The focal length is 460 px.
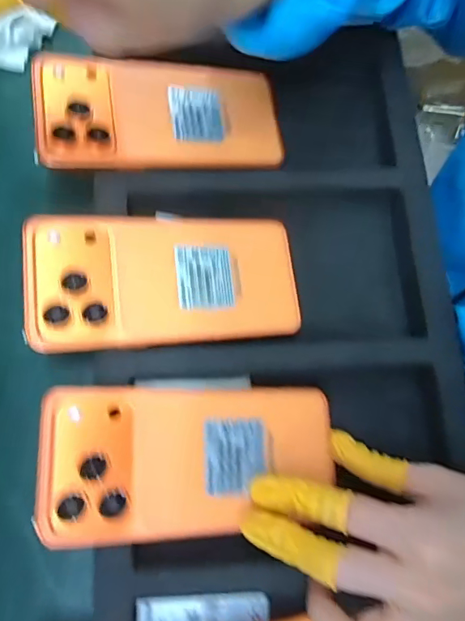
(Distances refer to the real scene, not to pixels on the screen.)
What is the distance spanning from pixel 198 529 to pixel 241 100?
27.8 centimetres

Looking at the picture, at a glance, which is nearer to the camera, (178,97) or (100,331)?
(100,331)

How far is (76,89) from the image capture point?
0.285 metres

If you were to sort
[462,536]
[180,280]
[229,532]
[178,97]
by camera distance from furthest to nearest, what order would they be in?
[178,97] > [180,280] > [229,532] > [462,536]

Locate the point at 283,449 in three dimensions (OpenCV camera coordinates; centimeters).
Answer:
(2.8, 7.8, 26.3)

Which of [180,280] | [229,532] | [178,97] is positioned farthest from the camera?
[178,97]

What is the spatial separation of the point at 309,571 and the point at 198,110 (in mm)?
281

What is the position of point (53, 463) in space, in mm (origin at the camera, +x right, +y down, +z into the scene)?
(-93, 79, 233)

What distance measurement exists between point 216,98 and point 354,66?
125 mm

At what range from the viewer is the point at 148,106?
0.983 ft

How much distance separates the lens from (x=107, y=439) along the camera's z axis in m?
0.242

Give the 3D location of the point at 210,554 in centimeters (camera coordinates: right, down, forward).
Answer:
(-1.2, 13.0, 24.7)

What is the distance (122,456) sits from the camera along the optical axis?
243 mm

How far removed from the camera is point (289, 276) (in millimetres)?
304

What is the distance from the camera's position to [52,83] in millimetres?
282

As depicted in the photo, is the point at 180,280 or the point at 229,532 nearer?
the point at 229,532

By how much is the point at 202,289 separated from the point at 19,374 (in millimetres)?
129

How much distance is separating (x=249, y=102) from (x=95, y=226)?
14.8 cm

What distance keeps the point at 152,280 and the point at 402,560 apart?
189 mm

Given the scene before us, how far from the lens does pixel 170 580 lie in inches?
9.51

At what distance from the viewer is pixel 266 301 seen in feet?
0.960

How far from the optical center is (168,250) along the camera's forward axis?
279mm

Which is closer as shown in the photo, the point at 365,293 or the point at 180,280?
the point at 180,280
